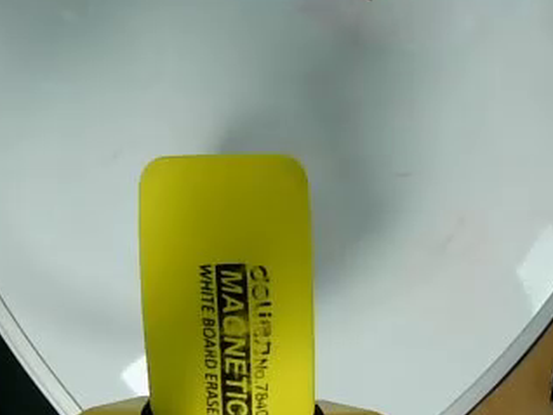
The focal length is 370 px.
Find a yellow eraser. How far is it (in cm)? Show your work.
Position in the image: (226, 242)
Edges: (145, 334), (312, 329)
Apparent span = sqrt((312 - 145)^2 + (334 - 329)^2) = 167 px
Physical span: about 4.3 cm
Distance = focal length * physical span / apparent span = 370 * 4.3 / 167 = 9.5 cm
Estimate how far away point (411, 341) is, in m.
0.20
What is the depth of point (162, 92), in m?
0.20
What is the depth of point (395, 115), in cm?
19.7
